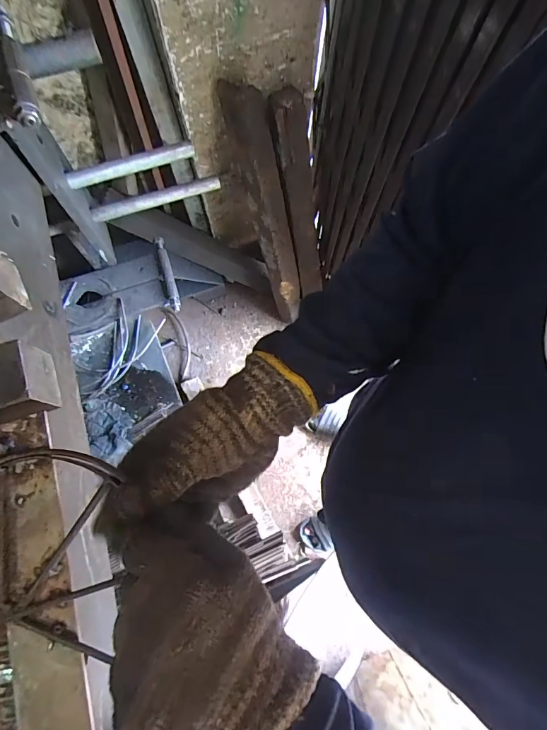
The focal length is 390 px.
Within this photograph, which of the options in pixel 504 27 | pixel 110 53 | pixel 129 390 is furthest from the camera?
pixel 129 390

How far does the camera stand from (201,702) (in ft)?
0.695

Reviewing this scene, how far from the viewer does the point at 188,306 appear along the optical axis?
1.363m

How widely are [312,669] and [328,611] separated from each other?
1179 millimetres

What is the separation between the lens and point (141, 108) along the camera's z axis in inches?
32.19

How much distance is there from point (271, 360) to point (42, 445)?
0.642ft

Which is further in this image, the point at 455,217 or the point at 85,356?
the point at 85,356

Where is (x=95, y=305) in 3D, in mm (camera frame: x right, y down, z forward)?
(-430, -144, 948)

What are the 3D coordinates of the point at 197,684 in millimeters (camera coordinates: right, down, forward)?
(-41, 171, 212)

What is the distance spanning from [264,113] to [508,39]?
53.8 centimetres

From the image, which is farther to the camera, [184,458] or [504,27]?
[504,27]

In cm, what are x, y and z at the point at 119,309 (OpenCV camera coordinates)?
(-37.2, -13.4, 94.8)

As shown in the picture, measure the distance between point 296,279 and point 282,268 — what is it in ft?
0.260

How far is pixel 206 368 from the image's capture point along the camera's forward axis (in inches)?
52.10

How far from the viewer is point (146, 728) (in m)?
0.206

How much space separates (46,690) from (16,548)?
98mm

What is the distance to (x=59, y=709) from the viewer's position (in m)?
0.275

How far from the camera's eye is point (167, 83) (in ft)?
2.578

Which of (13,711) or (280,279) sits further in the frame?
(280,279)

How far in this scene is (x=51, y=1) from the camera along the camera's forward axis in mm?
681

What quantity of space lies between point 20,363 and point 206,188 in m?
0.581

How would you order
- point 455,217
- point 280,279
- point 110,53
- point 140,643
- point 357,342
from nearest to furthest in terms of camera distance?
point 140,643 < point 455,217 < point 357,342 < point 110,53 < point 280,279

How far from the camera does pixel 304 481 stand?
4.092 feet
